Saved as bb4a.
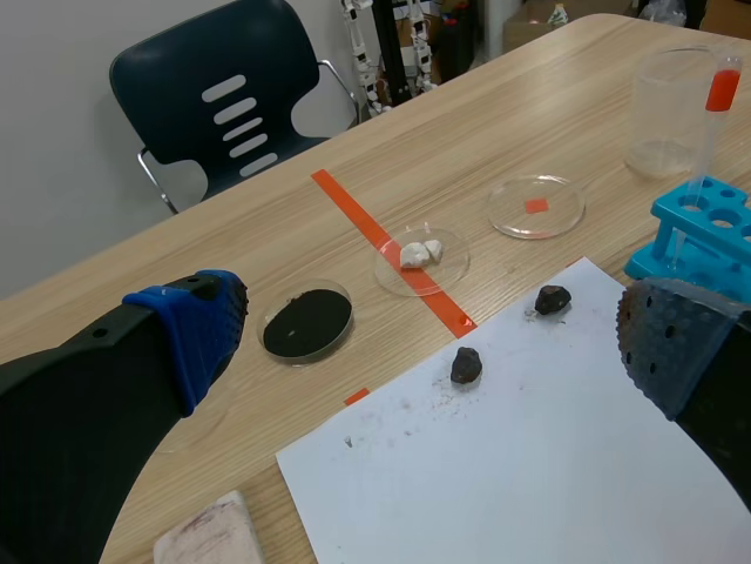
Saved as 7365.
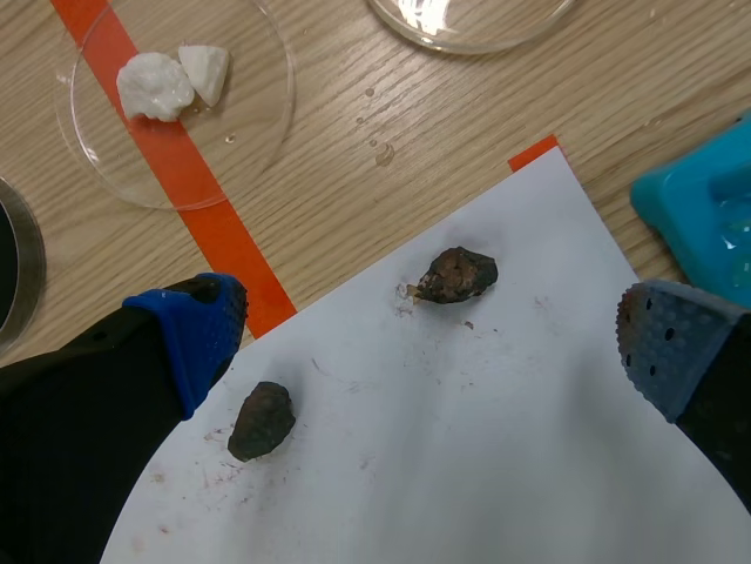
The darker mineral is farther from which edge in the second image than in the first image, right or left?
right
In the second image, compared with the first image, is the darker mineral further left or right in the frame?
left
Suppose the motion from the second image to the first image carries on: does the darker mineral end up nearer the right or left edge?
right
